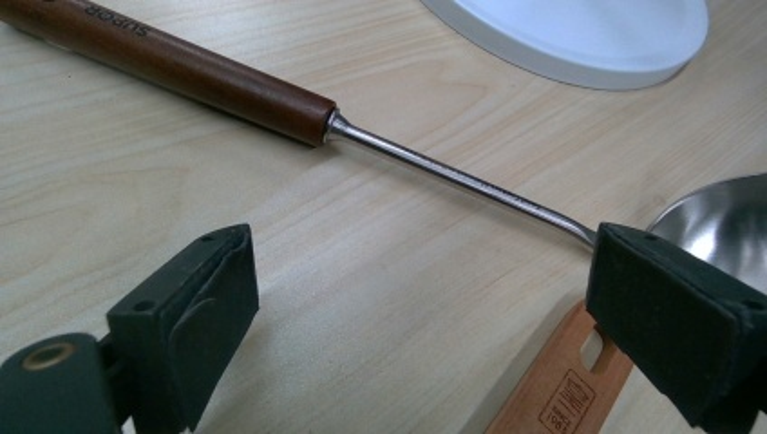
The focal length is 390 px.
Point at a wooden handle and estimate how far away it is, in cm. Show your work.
Location: (73, 22)
Opposite edges: (157, 82), (175, 39)
Apparent span = sqrt((175 - 157)**2 + (82 - 39)**2) = 47 px
Physical span ~ 1.6 cm
Distance from the camera = focal length * physical span / apparent span = 390 * 1.6 / 47 = 13.3 cm
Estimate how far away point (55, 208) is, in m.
0.120
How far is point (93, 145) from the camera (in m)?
0.131
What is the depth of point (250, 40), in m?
0.167
